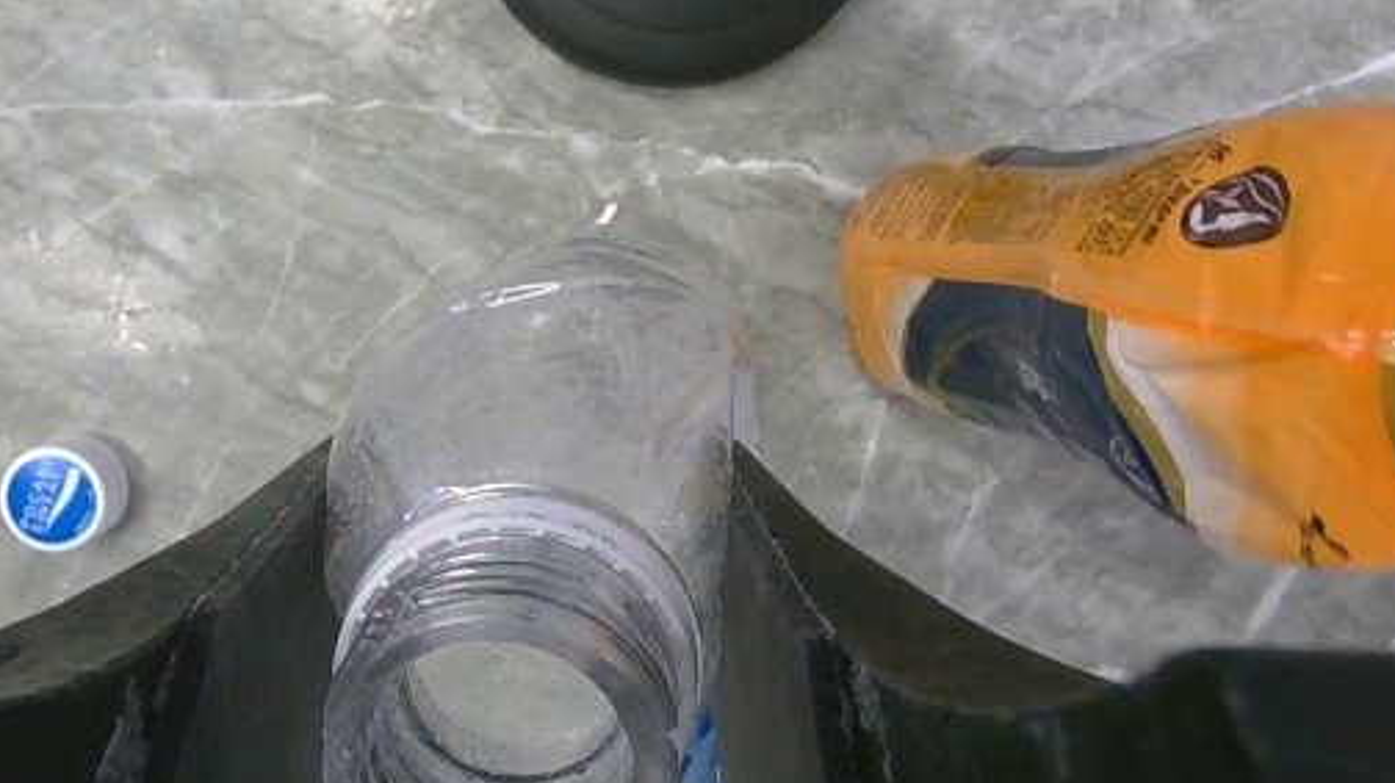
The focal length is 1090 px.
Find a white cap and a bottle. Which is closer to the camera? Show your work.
White cap: pixel (62, 493), depth ≈ 29.3 cm
Bottle: pixel (530, 455), depth ≈ 13.5 cm
Compare the depths: 13.5 < 29.3
Closer to the camera: bottle
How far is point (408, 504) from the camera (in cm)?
12.8
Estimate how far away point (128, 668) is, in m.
0.072
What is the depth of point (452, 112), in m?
0.299
